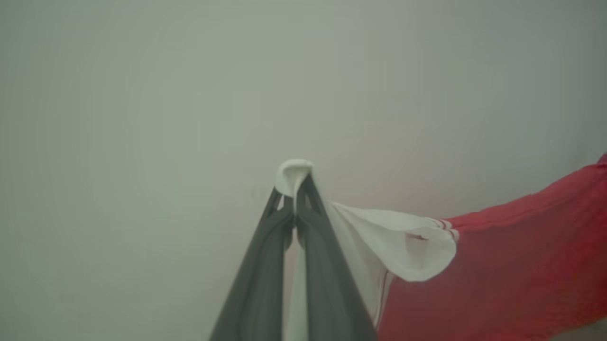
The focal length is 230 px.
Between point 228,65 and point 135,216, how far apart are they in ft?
0.71

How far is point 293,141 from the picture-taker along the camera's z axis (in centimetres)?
30.5

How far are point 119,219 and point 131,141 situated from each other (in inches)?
3.88

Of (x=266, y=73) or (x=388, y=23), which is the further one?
(x=388, y=23)

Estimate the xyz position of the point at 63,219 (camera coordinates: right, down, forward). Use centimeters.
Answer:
(-28.8, 7.0, 26.5)

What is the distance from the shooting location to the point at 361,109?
31.7 cm

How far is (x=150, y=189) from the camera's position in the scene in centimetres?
27.9

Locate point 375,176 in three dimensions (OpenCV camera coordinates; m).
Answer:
(0.106, 0.021, 0.341)

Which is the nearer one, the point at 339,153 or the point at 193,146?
the point at 193,146

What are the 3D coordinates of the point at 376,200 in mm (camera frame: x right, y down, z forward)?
(108, 56, 343)

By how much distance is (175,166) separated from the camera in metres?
0.28

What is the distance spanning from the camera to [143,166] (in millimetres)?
274

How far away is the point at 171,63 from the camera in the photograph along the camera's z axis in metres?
0.26

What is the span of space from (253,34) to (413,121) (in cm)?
26.1

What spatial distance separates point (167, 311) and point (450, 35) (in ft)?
1.94

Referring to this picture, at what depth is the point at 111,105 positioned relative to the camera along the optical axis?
25.7cm

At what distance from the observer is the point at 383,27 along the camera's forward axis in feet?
1.15

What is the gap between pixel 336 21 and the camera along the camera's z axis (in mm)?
338

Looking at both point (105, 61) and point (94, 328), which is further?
point (94, 328)

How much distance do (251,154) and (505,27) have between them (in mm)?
487

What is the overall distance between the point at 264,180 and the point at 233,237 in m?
0.09
